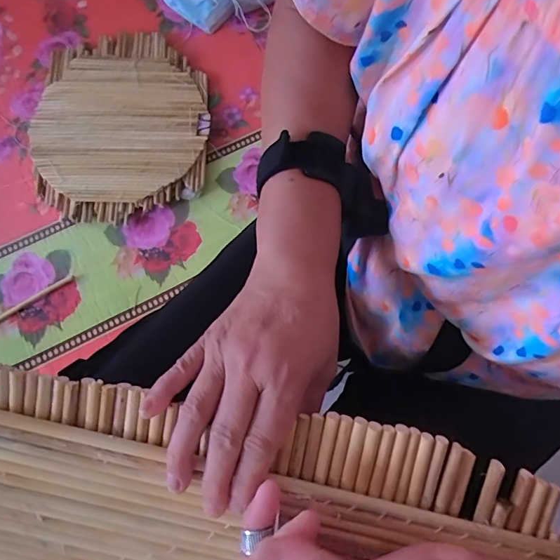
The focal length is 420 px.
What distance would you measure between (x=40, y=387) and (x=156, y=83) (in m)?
0.720

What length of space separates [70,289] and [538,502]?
71.8cm

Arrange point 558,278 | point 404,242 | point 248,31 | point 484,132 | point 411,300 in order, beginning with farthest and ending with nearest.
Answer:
point 248,31 > point 411,300 > point 404,242 > point 558,278 > point 484,132

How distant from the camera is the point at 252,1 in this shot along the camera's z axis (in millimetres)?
879

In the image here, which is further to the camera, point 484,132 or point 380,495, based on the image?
point 380,495

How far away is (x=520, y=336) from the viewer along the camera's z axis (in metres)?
0.264

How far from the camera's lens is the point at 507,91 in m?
0.179

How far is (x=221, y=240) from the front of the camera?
0.733 m

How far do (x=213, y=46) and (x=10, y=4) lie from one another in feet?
1.482

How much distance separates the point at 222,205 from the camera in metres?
0.784

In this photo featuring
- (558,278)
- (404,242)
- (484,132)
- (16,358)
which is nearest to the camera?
(484,132)

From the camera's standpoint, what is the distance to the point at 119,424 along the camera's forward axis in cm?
25.4

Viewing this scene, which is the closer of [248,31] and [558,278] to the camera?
[558,278]

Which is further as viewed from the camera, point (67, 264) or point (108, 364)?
point (67, 264)

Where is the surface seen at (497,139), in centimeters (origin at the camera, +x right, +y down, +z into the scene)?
(10.0, -6.5, 19.3)

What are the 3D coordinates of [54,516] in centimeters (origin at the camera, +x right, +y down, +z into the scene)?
(-13.9, 14.6, 25.9)

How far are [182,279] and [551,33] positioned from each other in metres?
0.642

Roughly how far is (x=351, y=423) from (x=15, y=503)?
0.214m

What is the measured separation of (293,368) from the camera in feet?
0.772

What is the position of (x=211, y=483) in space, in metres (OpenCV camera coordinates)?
(-0.037, 0.111, 0.229)

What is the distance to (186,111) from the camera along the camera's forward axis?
80.5 centimetres

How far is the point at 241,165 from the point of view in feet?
2.626
